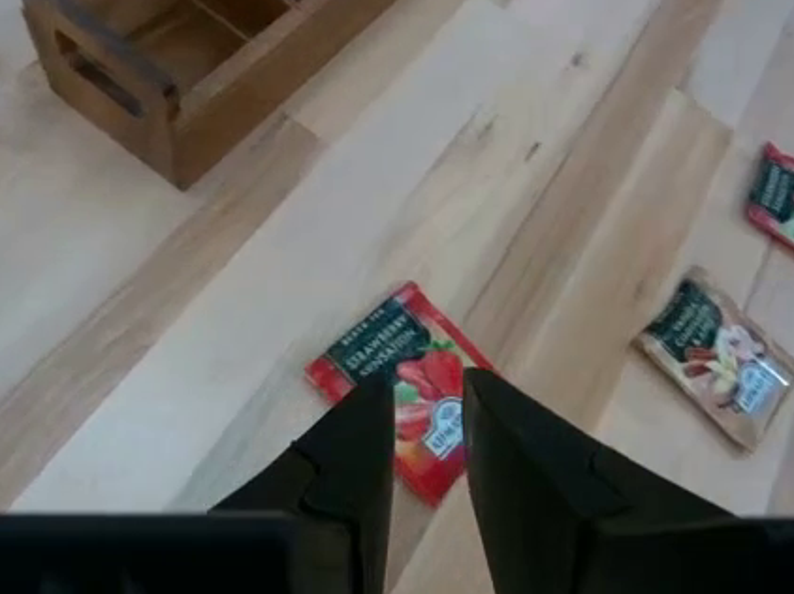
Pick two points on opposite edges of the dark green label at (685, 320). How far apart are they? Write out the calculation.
Real size ≈ 2.9 cm
Edges: (666, 306), (714, 342)
Size in the image = √((714 − 666)² + (342 − 306)²) = 60 px
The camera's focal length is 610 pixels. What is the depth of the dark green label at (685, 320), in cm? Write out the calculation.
Depth = focal length × real size / size in the image = 610 × 2.9 / 60 = 29.5 cm
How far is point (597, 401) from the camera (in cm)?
27.9
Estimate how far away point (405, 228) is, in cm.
29.0
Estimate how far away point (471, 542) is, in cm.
24.4
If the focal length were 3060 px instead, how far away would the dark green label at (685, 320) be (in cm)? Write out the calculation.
Depth = focal length × real size / size in the image = 3060 × 2.9 / 60 = 147.9 cm
